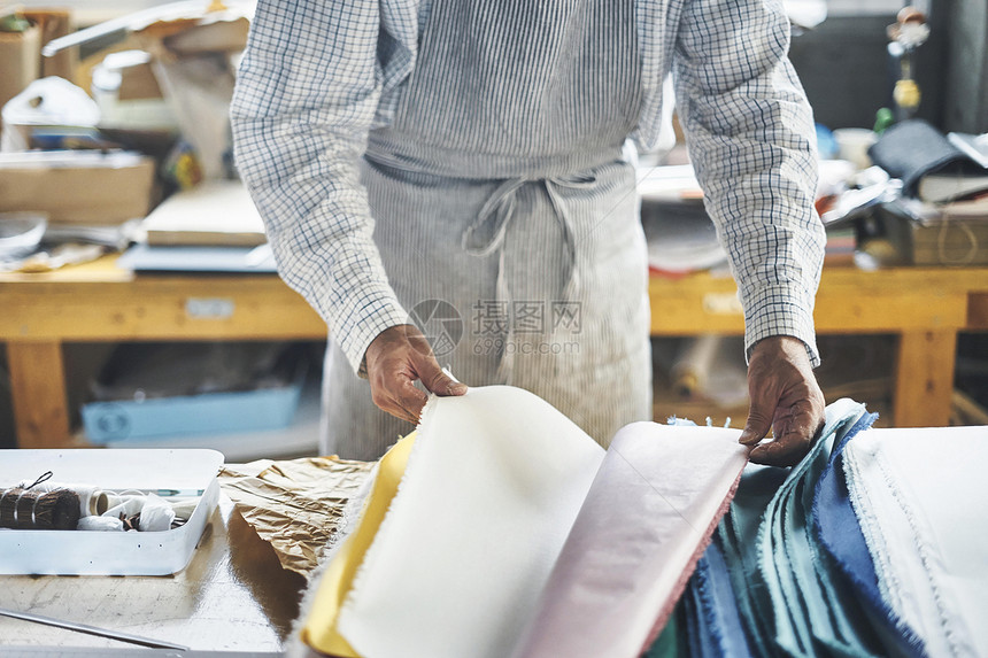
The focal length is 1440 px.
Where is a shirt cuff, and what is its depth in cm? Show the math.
Location: (367, 325)
Edge pixels: (345, 354), (392, 293)
Size in the image = sqrt((392 - 345)^2 + (354 - 293)^2) = 77 px
True size ≈ 10.5 cm
Depth = focal length * true size / size in the image = 1440 * 10.5 / 77 = 196.4 cm
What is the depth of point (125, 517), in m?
1.78
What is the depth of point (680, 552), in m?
1.53
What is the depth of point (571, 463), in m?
1.80
